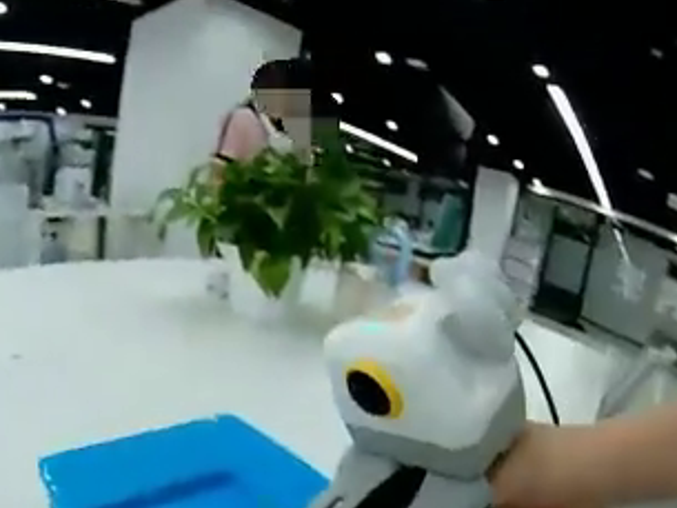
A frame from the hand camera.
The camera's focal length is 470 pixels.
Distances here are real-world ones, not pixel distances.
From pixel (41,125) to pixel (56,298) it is 4384 millimeters.
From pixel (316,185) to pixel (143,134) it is 2948 millimeters.
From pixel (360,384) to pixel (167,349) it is 491 millimeters.
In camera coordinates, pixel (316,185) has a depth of 771 millimeters.
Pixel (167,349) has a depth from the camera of 604 millimeters.
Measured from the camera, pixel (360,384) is 184 millimeters away.
